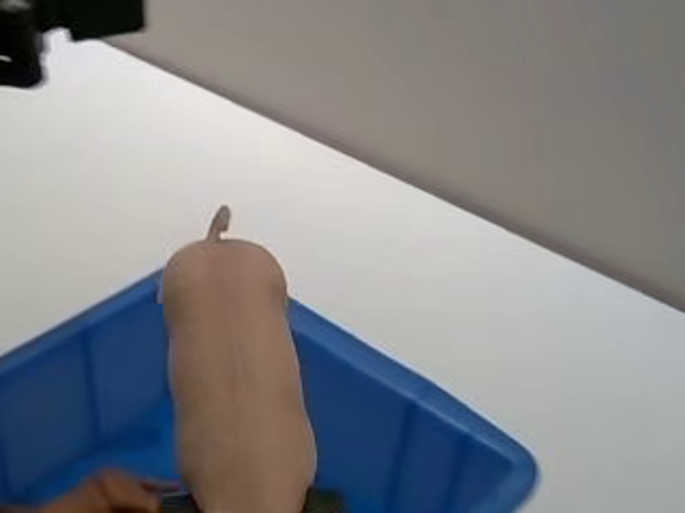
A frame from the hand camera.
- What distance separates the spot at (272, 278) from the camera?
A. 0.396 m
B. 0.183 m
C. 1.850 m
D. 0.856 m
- B.
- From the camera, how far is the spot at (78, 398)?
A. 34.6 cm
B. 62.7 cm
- A.
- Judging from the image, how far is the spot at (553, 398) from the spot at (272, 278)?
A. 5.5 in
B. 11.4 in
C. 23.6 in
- B.
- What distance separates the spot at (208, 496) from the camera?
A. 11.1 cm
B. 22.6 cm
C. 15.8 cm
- C.
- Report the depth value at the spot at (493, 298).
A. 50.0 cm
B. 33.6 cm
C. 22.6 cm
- A.
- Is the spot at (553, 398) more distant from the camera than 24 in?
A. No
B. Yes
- A.
